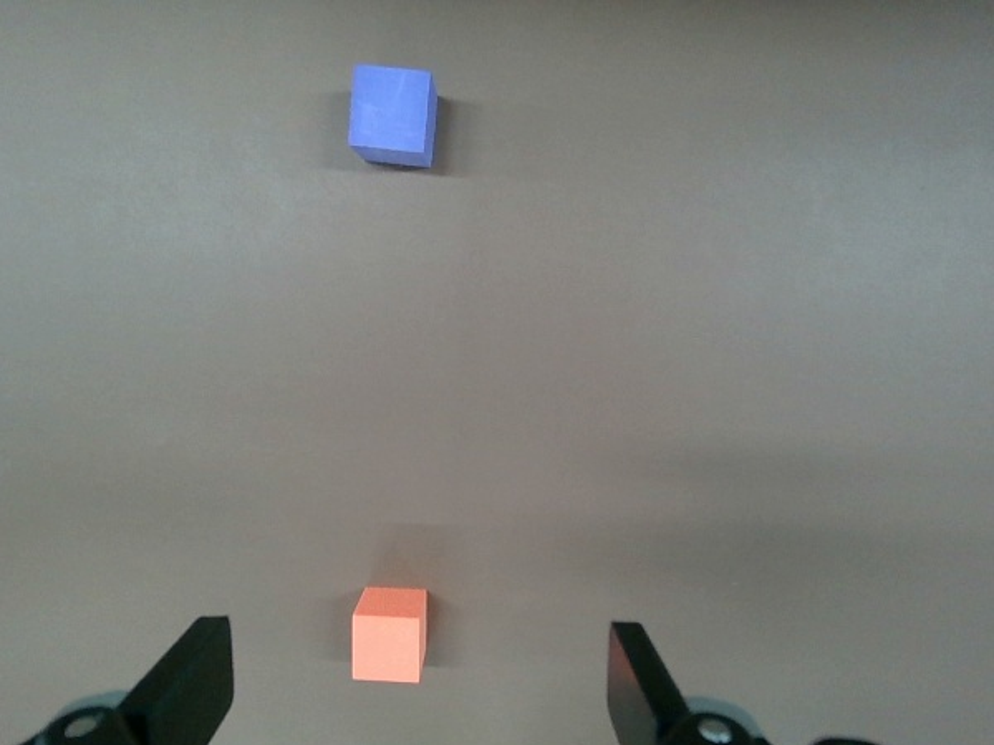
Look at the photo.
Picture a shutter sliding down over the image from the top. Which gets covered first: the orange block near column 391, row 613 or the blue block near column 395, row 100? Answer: The blue block
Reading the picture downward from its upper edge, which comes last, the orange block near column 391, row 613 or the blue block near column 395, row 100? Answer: The orange block
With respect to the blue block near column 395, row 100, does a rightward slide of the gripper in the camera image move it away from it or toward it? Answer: Away from it
